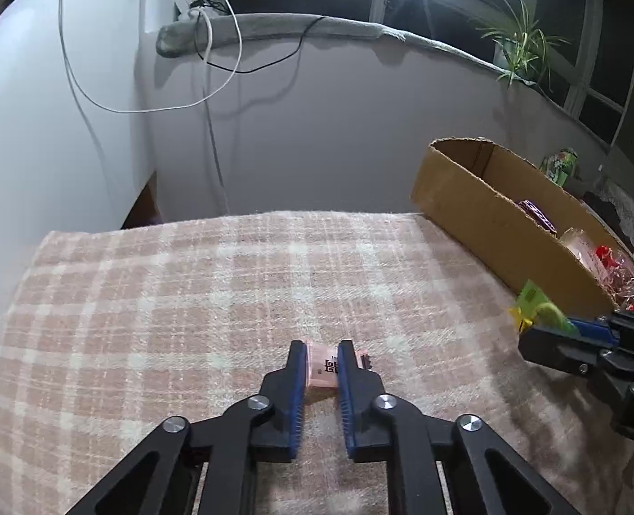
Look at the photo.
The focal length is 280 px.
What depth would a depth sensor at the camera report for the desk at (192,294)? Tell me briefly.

15.4 cm or so.

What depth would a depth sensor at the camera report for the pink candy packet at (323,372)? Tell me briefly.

11.4 cm or so.

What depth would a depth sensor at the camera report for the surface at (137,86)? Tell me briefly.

37.6 cm or so.

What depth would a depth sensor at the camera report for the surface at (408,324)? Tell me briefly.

15.4 cm or so.

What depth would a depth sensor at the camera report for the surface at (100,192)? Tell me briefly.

31.3 cm or so.

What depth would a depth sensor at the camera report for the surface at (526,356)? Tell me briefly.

10.1 cm or so.

